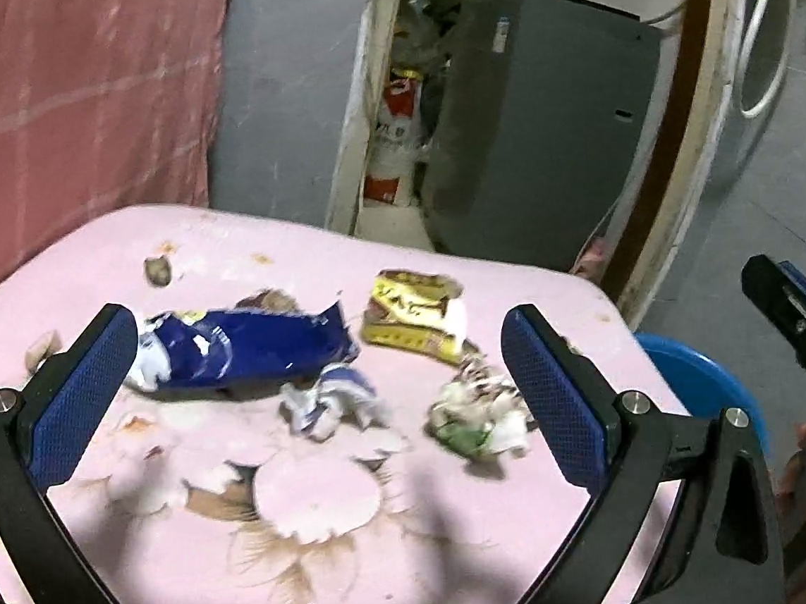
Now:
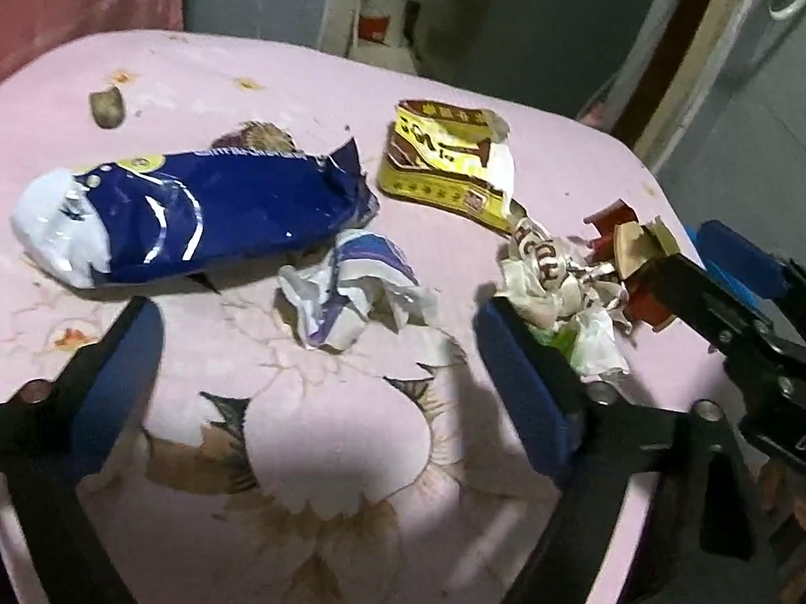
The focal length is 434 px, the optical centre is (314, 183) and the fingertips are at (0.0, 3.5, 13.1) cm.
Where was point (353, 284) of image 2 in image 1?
[327, 395]
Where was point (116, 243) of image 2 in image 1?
[174, 364]
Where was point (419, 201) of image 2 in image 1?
[391, 346]
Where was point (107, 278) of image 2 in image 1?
[167, 385]
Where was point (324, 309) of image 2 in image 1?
[312, 414]
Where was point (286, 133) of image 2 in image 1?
[291, 297]
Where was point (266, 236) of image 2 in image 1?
[274, 366]
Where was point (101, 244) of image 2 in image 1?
[164, 364]
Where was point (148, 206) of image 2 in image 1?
[195, 342]
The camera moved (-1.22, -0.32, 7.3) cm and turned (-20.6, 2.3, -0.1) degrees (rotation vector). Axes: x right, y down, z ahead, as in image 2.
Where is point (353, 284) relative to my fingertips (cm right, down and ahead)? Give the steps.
Match in image 1: (327, 395)
Lens distortion: too large to triangulate
Depth ≈ 12.1 cm
Right of the camera = (x − centre x) × depth ÷ focal length = (353 − 314) × 12.1 ÷ 434 = 1.1 cm
Down from the camera = (y − centre y) × depth ÷ focal length = (284 − 183) × 12.1 ÷ 434 = 2.8 cm
From the fingertips = (right, down, depth) − fingertips = (1.1, 2.8, 12.1) − (0.0, 3.5, 13.1) = (1.1, -0.7, -1.0) cm
If I closed now, would that point be between the fingertips? yes
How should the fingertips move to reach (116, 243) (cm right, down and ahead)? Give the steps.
Match in image 1: (174, 364)
Lens distortion: large, but it has little effect on this depth
Corrected for the turn = (174, 364) rotated by (20.6, -2.3, 0.1) degrees = (166, 199)
Disparity in x = 166 − 116 = 50 px
Pixels from centre = 166 − 314 = -148 px
Depth = (focal length × move right − pixels from centre × move ahead) ÷ disparity = (434 × (-1.22) − (-148) × 7.3) ÷ 50 = (-529.48 − (-1080.4)) ÷ 50 = 550.92 ÷ 50 = 11.0 cm
Right of the camera ≈ -5.5 cm
Down from the camera ≈ 1.7 cm
From the fingertips = (right, down, depth) − fingertips = (-5.5, 1.7, 11.0) − (0.0, 3.5, 13.1) = (-5.5, -1.8, -2.1) cm
If I closed now, would that point be between the fingertips? no
